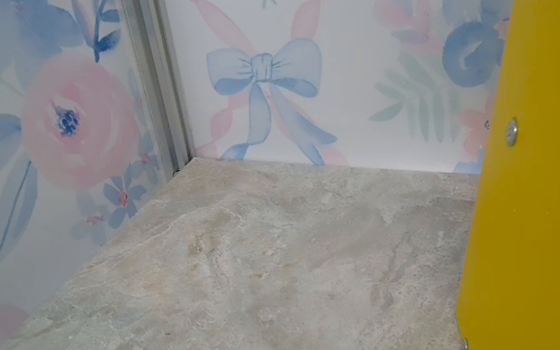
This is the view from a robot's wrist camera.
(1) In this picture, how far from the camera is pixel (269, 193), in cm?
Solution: Somewhere near 44.0 cm.
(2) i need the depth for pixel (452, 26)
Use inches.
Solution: It's 16.6 in away.
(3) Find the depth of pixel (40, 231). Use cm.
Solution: I'd estimate 39.0 cm.
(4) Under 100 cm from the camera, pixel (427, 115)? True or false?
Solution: true
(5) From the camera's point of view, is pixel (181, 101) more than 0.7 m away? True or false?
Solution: false
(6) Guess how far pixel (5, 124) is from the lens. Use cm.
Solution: Looks like 36.3 cm.
